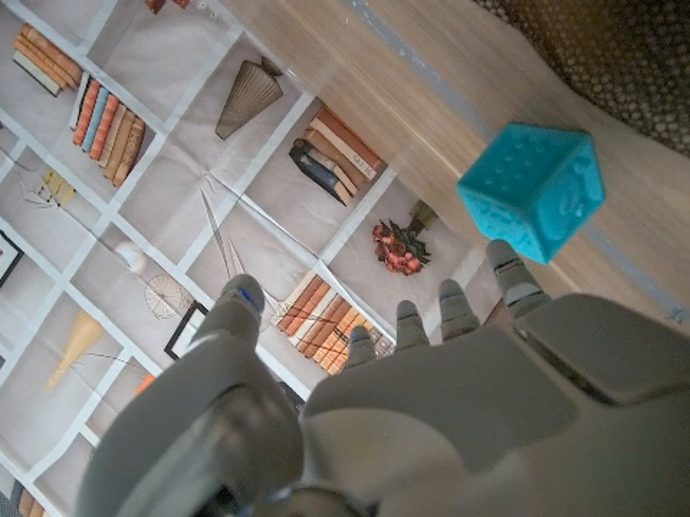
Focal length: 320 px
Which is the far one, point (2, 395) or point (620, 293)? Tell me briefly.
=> Measured from the camera, the farther of point (2, 395) and point (620, 293) is point (2, 395).
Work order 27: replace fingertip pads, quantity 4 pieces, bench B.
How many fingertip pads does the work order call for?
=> 4 pieces
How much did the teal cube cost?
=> Can't tell from the photo.
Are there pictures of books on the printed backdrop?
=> Yes, several groups of books are pictured on it.
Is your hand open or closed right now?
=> It's open.
